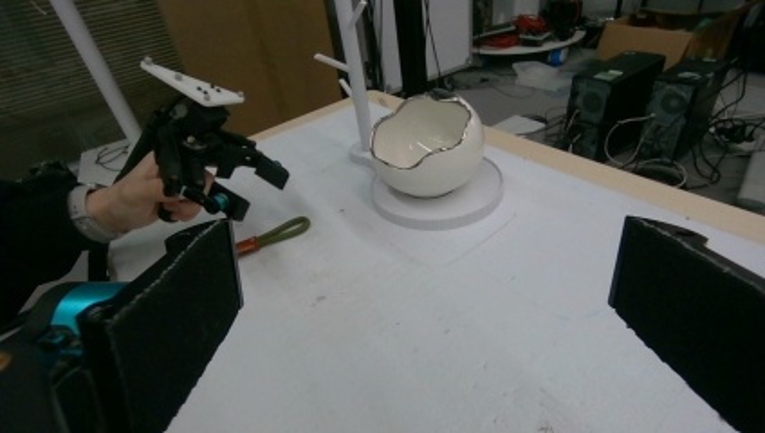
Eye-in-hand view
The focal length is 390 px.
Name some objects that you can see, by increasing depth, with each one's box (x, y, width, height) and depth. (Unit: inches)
- round white tray: [372, 159, 131, 72]; 18.0 in
- white ceramic bowl: [370, 90, 114, 107]; 19.7 in
- black computer tower: [641, 58, 88, 103]; 55.2 in
- black computer tower: [565, 51, 99, 111]; 57.7 in
- cardboard box: [157, 0, 184, 135]; 67.4 in
- cardboard box: [597, 2, 161, 67]; 77.7 in

